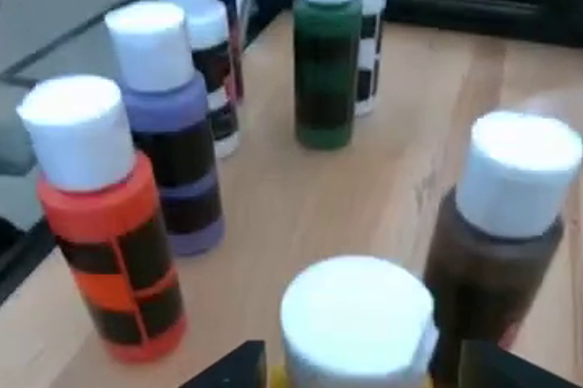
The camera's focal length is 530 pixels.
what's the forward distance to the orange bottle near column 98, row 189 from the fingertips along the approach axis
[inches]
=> About 1.9 inches.
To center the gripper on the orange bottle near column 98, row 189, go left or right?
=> Left.
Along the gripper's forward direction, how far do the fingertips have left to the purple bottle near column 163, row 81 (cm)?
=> About 9.6 centimeters.
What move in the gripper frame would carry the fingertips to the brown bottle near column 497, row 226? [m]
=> Right 0.035 meters / up 0.020 meters / forward 0.029 meters.
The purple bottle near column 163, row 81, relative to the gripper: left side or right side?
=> Left.
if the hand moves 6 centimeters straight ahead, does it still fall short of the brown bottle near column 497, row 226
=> No.
